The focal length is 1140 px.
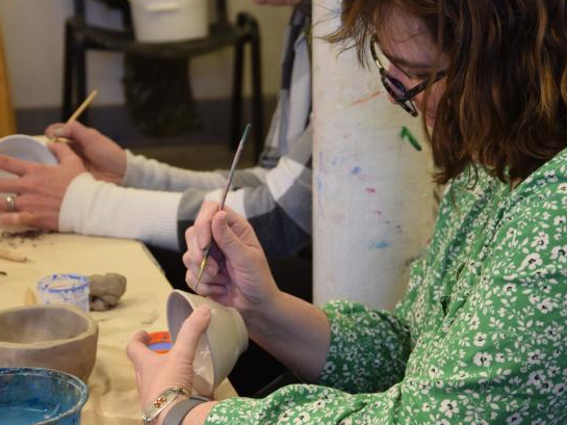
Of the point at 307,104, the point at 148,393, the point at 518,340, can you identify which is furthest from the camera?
the point at 307,104

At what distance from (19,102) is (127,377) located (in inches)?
158

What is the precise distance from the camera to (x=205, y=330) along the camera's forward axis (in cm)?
137

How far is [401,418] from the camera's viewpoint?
1182mm

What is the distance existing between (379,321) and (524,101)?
502mm

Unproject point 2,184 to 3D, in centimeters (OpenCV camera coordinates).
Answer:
(-49, -5, 201)

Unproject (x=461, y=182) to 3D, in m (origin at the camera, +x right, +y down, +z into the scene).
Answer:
(0.24, -0.04, 1.54)

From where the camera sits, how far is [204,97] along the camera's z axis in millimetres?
5483

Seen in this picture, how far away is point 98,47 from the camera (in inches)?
186

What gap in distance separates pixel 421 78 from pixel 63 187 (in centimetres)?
89

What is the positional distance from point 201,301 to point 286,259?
1.04 meters

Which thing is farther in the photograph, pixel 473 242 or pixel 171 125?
pixel 171 125

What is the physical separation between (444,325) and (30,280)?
73cm

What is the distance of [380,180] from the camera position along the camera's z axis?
6.03ft

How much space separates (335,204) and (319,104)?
0.17m

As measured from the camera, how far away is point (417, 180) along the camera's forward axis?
185 centimetres

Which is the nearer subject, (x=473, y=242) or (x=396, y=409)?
(x=396, y=409)

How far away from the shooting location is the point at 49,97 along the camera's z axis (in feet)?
17.3

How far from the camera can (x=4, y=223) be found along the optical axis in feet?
6.54

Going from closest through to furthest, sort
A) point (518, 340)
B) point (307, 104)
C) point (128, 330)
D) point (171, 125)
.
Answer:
point (518, 340)
point (128, 330)
point (307, 104)
point (171, 125)

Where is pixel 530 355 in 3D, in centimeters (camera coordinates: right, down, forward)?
(24, 14, 112)

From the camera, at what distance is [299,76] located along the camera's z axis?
2.16 metres

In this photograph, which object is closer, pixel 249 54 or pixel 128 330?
pixel 128 330
